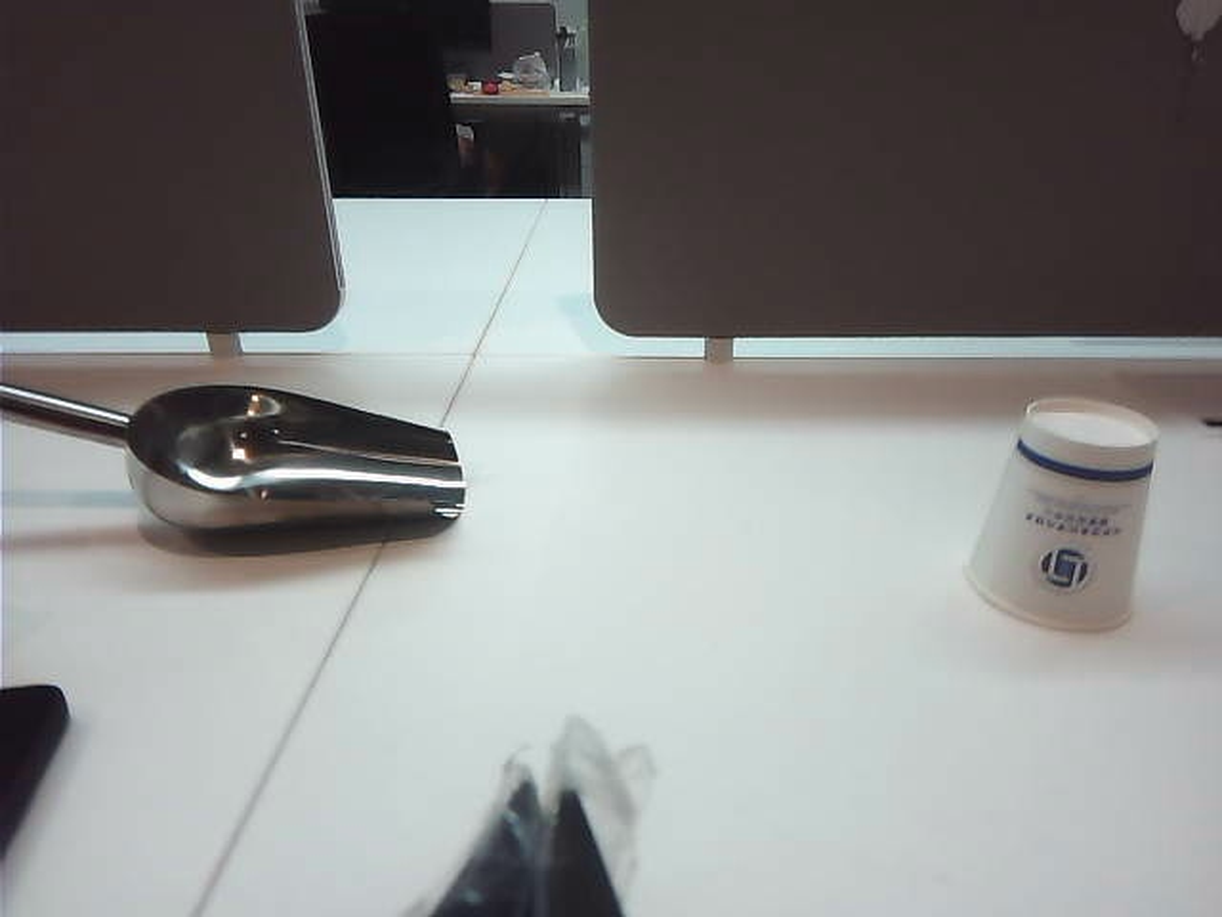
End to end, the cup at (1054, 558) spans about 10.3 centimeters.
